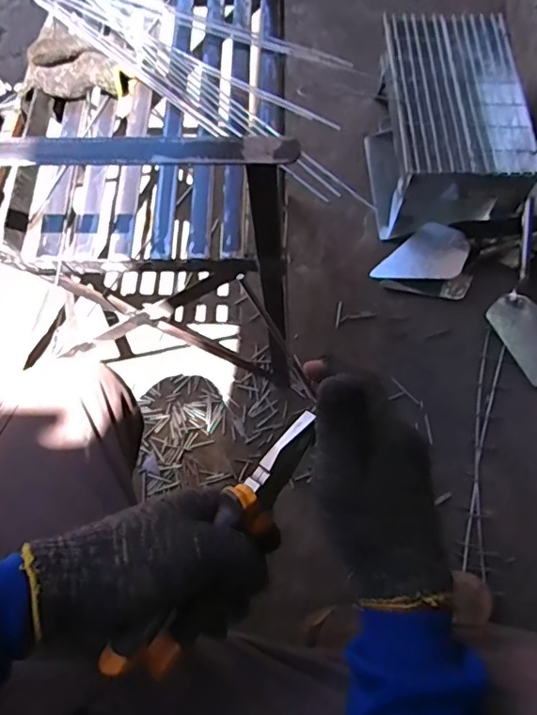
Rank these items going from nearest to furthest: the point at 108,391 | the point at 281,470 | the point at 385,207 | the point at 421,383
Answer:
the point at 281,470, the point at 108,391, the point at 421,383, the point at 385,207

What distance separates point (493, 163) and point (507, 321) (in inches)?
10.88

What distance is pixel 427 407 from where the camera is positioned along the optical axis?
35.73 inches

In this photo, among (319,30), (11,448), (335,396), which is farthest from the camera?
(319,30)

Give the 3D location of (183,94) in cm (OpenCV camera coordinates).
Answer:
(-9.9, -30.6, 61.0)

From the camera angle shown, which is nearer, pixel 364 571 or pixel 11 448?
pixel 364 571

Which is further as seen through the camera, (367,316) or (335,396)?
(367,316)

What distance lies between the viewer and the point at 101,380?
1.741 feet

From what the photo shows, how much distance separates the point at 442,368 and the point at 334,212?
378 millimetres

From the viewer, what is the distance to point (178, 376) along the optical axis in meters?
0.919

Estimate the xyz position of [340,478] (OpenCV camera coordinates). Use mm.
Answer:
(43, 71, 310)

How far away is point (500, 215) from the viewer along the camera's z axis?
99.1 cm

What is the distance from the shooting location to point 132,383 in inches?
35.88

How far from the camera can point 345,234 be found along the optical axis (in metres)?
1.039

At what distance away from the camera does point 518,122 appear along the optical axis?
0.936 metres

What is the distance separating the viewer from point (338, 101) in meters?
1.132

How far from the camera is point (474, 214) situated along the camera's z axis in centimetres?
101.1

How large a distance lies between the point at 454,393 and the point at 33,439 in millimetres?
691

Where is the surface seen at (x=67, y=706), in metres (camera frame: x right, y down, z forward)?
(-0.138, 0.239, 0.357)

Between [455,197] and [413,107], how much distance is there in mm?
188

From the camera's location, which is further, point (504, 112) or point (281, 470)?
point (504, 112)

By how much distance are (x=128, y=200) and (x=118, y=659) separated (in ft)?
1.401

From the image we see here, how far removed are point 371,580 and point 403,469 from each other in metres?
0.067
